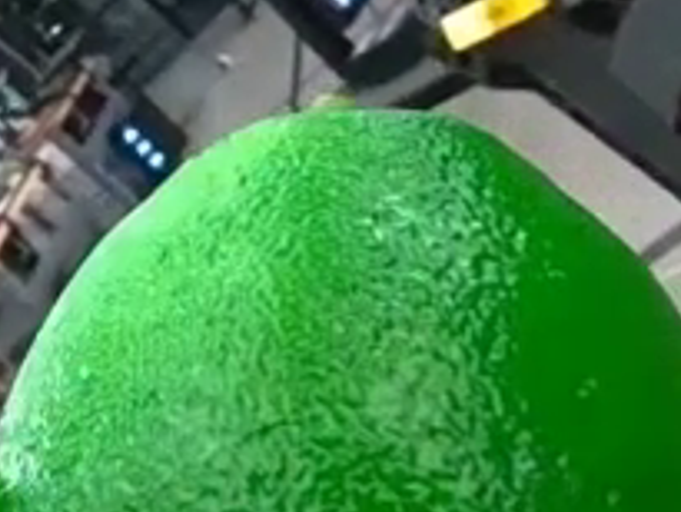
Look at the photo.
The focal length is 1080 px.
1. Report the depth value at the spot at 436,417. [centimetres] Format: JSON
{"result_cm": 7.5}
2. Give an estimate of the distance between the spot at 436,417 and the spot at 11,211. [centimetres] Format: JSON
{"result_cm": 475.8}
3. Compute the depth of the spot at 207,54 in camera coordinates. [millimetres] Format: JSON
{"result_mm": 5703}
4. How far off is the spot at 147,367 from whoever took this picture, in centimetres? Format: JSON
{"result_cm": 7.9}
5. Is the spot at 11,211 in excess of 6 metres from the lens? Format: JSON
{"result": false}
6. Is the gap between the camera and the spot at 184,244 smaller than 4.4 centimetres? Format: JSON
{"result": false}
